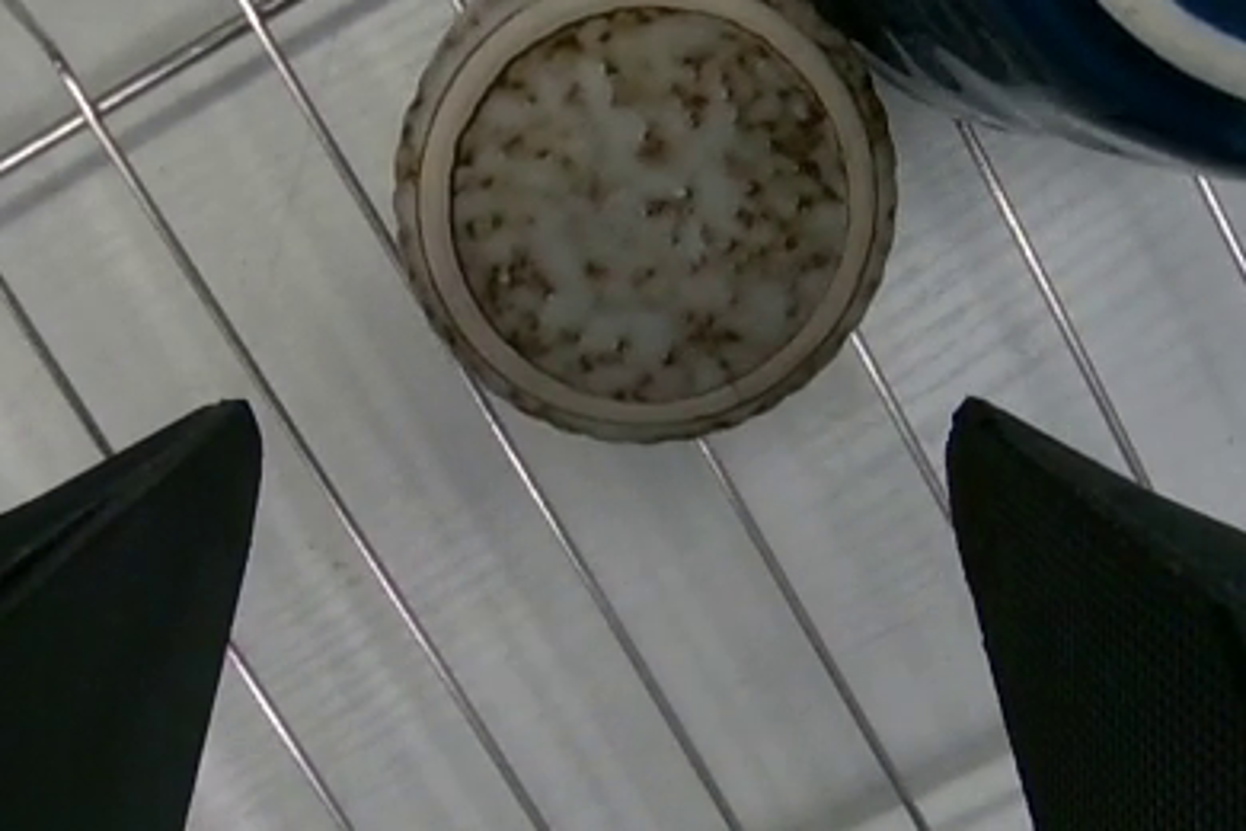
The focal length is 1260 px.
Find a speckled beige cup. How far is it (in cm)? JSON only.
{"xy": [650, 155], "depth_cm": 16.1}
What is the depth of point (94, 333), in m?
0.234
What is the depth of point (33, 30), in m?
0.225
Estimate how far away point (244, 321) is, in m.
0.233
